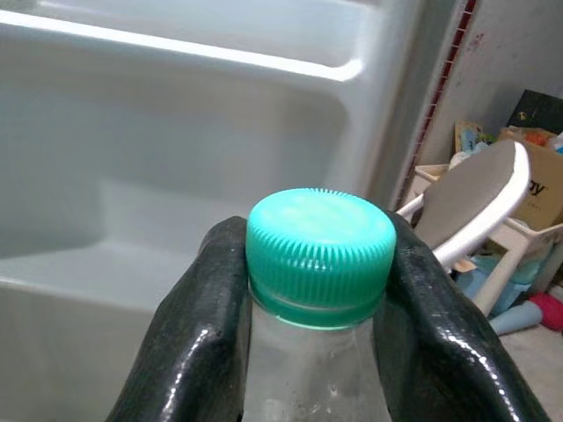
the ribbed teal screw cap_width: 1.1 inches.
